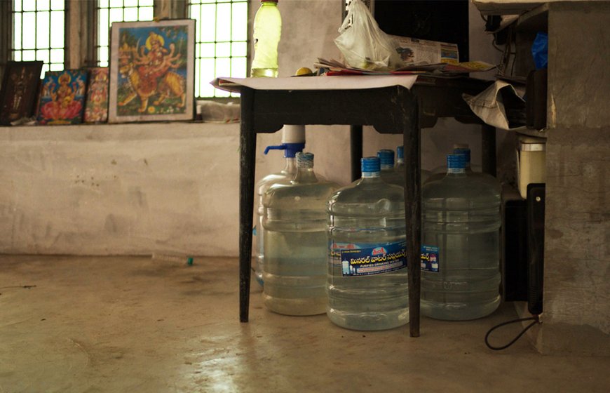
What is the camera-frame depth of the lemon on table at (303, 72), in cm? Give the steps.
Opposite edges: (295, 73), (314, 72)
Physical span parallel to the image plane: about 6.0 cm
Apparent span = sqrt((314 - 295)^2 + (73 - 72)^2) = 19 px
Focal length: about 720 px
Distance from the camera = focal length * physical span / apparent span = 720 * 6.0 / 19 = 227.4 cm
